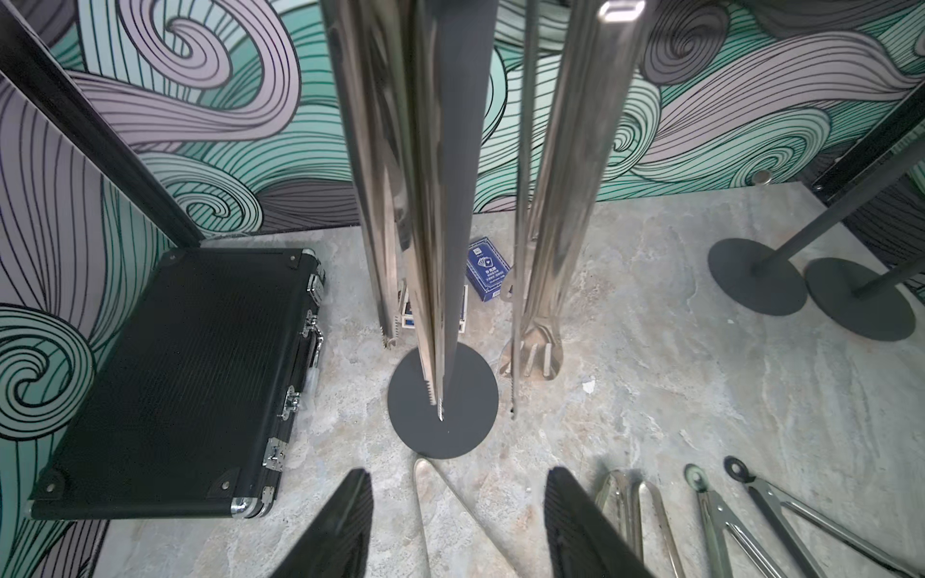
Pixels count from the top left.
If the robot was trying to centre the black case at 171,446, did its aim overshoot to the right?
Answer:
yes
Moving sideways, through which edge could the black case at 171,446 leave the frame only after the longer trip: left or right?
Answer:
right
